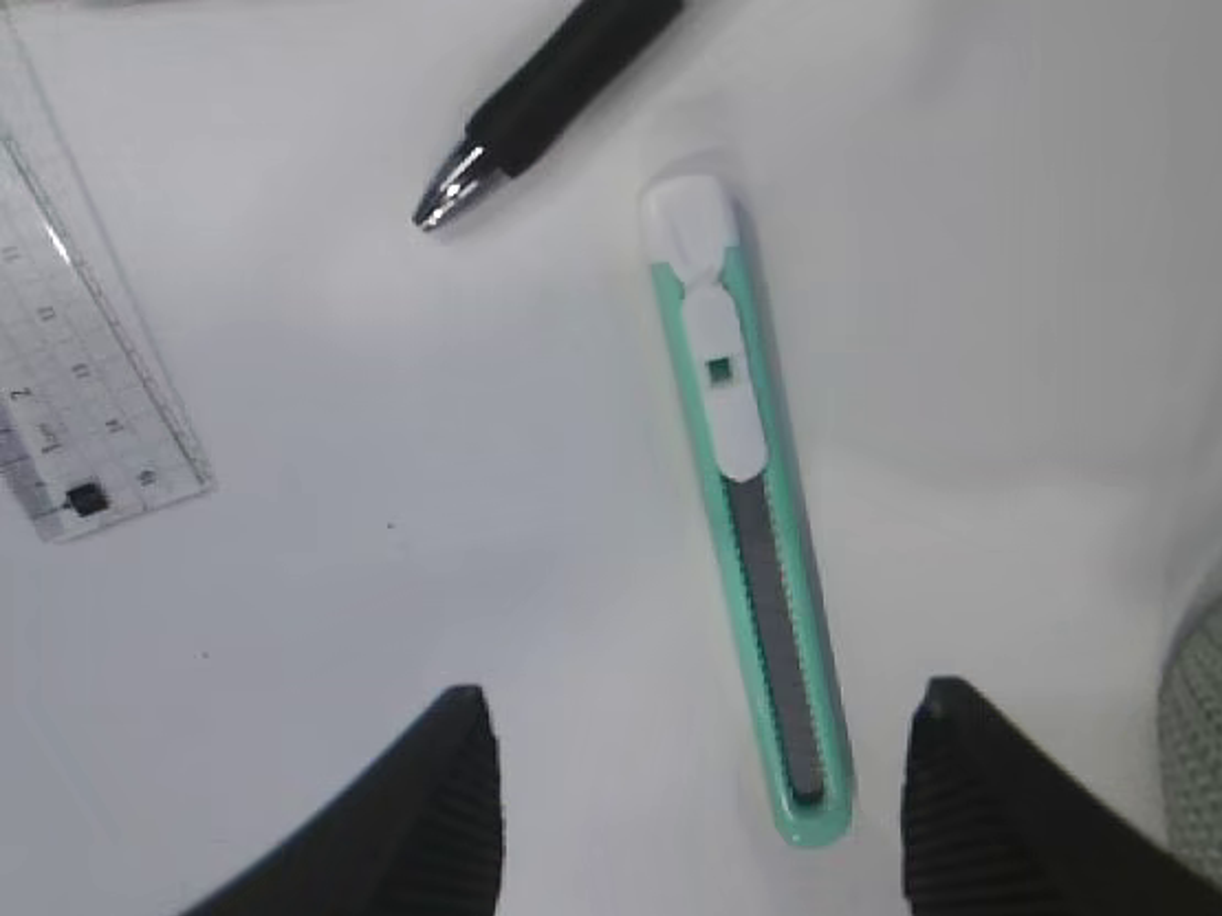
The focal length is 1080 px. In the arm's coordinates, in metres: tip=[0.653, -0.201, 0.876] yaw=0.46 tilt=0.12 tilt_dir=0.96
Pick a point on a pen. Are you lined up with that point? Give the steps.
Pen: pixel (604, 34)
Going straight down, the gripper lands at: (642, 470)
Error right in the image ≈ -0.005 m
Error up in the image ≈ 0.072 m
Image right, in the arm's axes = (cos(yaw), sin(yaw)) = (cos(0.46), sin(0.46)) = (0.896, 0.444)
Image up, in the arm's axes = (-sin(yaw), cos(yaw)) = (-0.444, 0.896)
Move = error right × image right + error up × image up = -0.005 × (0.896, 0.444) + 0.072 × (-0.444, 0.896) = (-0.036, 0.062) m
New position = tip + move = (0.653, -0.201) + (-0.036, 0.062) = (0.617, -0.139) m
Distance to move = √((-0.036)² + 0.062²) = 0.072 m
Lined up (within 0.02 m)? 0.072 ≥ 0.02, so no
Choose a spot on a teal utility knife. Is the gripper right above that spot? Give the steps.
Teal utility knife: pixel (707, 298)
Going straight down, the gripper lands at: (642, 470)
Error right in the image ≈ 0.010 m
Error up in the image ≈ 0.032 m
Image right, in the arm's axes = (cos(yaw), sin(yaw)) = (cos(0.46), sin(0.46)) = (0.896, 0.444)
Image up, in the arm's axes = (-sin(yaw), cos(yaw)) = (-0.444, 0.896)
Move = error right × image right + error up × image up = 0.010 × (0.896, 0.444) + 0.032 × (-0.444, 0.896) = (-0.005, 0.033) m
New position = tip + move = (0.653, -0.201) + (-0.005, 0.033) = (0.648, -0.168) m
Distance to move = √((-0.005)² + 0.033²) = 0.033 m
Lined up (within 0.02 m)? 0.033 ≥ 0.02, so no
